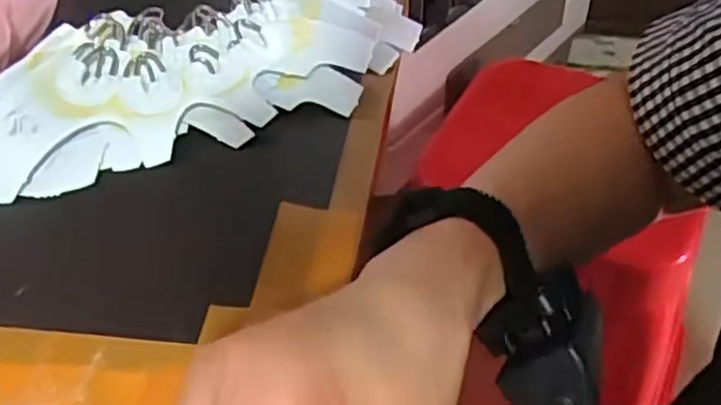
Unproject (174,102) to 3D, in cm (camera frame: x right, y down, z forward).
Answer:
(-10.4, -5.6, 39.7)

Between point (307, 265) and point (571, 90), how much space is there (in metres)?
0.59

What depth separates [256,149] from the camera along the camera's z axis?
15.78 inches

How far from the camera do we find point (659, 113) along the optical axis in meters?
0.33

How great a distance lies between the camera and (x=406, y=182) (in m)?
0.88

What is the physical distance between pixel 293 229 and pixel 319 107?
90 millimetres

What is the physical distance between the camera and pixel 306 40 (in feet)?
1.37

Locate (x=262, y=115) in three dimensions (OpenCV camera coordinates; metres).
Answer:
(-0.055, -0.049, 0.400)

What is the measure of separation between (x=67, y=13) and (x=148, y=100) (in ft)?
0.64

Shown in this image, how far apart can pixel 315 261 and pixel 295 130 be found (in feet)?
0.31

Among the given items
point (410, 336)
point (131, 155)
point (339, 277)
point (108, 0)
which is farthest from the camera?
point (108, 0)

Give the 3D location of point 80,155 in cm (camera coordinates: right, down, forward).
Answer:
(-15.0, -2.5, 38.0)

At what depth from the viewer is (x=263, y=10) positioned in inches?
16.63

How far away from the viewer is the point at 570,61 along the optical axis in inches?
52.87

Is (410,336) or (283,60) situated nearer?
(410,336)

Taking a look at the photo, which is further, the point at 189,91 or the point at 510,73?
the point at 510,73

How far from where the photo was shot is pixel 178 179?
1.277ft

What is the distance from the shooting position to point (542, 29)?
962 millimetres

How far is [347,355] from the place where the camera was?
204 millimetres

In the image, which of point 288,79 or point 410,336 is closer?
point 410,336

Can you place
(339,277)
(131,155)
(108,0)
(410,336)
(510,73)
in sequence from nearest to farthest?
(410,336) → (339,277) → (131,155) → (108,0) → (510,73)

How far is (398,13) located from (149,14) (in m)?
0.16

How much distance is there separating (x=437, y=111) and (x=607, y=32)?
64.4 cm
